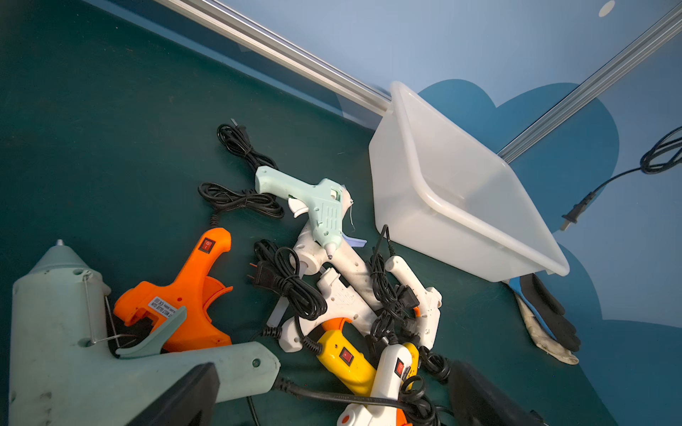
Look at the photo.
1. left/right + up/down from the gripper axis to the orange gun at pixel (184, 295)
left: 0.125 metres; down: 0.049 metres
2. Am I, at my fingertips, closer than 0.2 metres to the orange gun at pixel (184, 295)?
yes
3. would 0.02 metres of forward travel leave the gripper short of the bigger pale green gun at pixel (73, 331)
yes
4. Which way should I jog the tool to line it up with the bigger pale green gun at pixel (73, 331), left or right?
left
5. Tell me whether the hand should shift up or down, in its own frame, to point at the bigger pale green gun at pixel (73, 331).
down
